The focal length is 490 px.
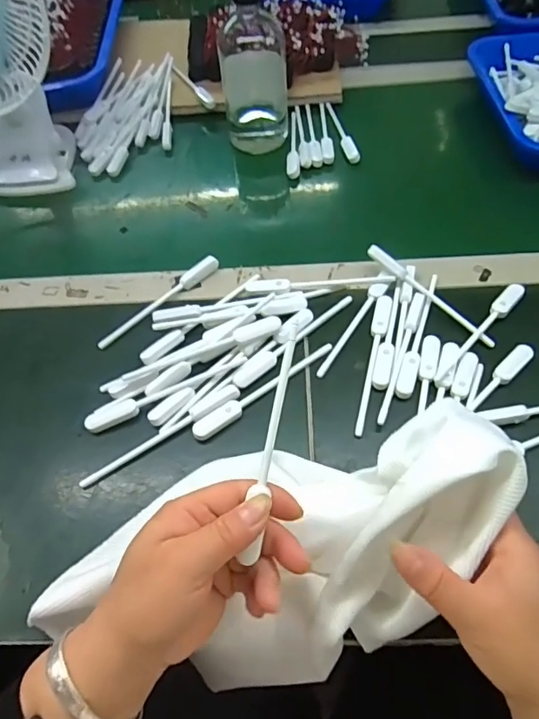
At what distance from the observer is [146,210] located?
58.1cm

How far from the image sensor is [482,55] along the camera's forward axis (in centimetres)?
66.1

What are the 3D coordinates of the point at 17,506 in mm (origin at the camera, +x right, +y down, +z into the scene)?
(-194, 113, 382)

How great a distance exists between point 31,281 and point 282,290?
0.269 meters

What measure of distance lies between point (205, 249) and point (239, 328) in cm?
15.6

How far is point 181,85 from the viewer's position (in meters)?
0.696

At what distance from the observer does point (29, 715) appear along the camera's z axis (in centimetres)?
25.0

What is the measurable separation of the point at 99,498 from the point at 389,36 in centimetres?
82.8

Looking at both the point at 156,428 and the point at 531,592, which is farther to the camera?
the point at 156,428

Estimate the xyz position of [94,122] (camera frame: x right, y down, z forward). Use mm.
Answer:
(-237, -320, 669)

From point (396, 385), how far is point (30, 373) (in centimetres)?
32.9

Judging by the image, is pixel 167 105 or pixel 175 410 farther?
pixel 167 105

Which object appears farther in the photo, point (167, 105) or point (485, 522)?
point (167, 105)

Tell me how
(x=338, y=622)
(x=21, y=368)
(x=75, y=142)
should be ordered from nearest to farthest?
(x=338, y=622) → (x=21, y=368) → (x=75, y=142)

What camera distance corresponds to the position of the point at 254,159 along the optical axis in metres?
0.669

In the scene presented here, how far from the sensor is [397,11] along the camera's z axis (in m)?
0.903

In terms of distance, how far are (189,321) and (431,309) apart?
0.734ft

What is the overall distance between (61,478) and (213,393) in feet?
0.448

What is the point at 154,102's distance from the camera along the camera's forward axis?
2.229 ft

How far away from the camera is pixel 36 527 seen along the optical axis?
37.0cm

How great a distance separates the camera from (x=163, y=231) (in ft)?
1.817

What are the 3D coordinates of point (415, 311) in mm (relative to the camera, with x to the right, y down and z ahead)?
(134, -44, 453)

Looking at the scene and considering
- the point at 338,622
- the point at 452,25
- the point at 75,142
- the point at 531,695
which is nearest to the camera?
the point at 531,695
